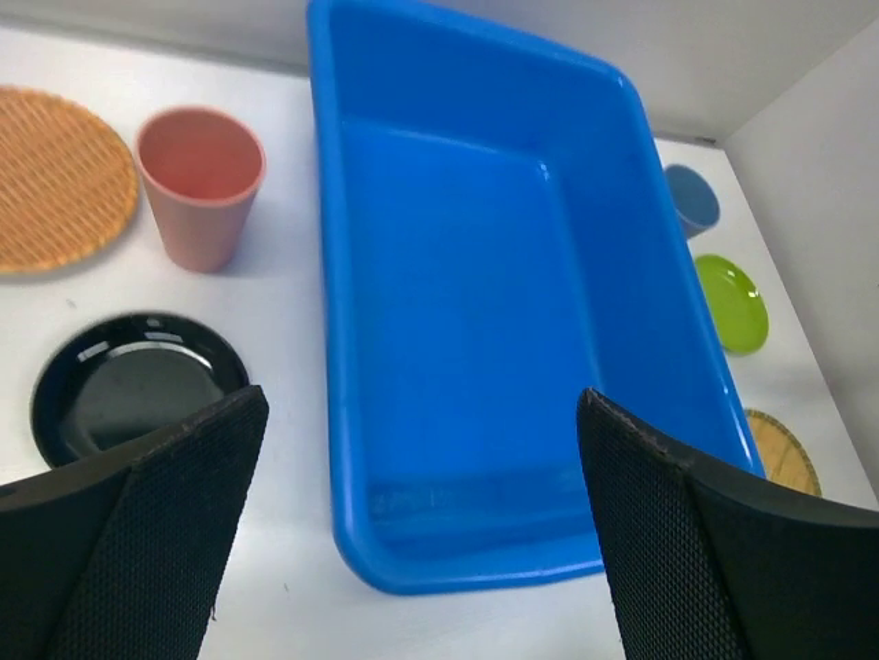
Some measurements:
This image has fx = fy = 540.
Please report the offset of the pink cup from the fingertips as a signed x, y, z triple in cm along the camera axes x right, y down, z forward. (-18.8, -16.0, 28.4)
